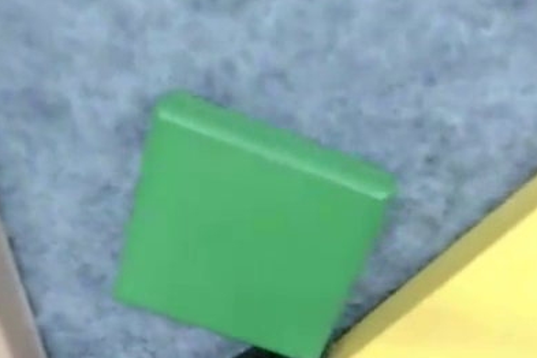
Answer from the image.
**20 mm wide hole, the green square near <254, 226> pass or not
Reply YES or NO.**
NO.

